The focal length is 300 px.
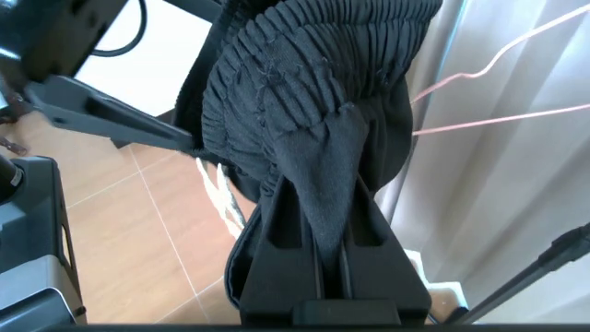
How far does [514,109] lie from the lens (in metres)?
0.576

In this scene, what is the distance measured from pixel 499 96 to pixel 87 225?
5.719 ft

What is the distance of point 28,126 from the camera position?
2.025 meters

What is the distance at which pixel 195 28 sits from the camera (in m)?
1.560

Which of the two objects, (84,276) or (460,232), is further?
(84,276)

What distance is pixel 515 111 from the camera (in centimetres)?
57.4

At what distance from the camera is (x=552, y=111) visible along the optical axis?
512 mm

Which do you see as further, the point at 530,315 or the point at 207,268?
the point at 207,268

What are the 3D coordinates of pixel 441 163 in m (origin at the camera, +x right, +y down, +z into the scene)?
(0.424, -0.015, 0.829)

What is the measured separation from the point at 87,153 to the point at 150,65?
2.359ft

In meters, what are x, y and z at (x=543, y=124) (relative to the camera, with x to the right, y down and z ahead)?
(0.471, -0.083, 0.539)

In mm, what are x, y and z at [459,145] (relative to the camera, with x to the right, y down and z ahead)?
(438, -62, 760)

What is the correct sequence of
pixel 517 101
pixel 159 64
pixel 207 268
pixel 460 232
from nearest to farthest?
pixel 517 101 < pixel 460 232 < pixel 207 268 < pixel 159 64

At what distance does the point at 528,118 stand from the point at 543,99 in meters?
0.045

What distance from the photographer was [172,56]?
1600mm

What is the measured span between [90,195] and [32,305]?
1448 millimetres

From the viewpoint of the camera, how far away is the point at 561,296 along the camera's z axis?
759mm

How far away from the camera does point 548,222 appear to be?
0.653 metres

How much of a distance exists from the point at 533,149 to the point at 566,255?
27.5 centimetres

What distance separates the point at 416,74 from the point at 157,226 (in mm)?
1301

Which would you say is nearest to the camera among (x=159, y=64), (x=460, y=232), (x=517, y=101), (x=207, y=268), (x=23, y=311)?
(x=23, y=311)

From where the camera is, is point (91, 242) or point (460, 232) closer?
point (460, 232)

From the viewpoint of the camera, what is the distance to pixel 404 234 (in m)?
1.173
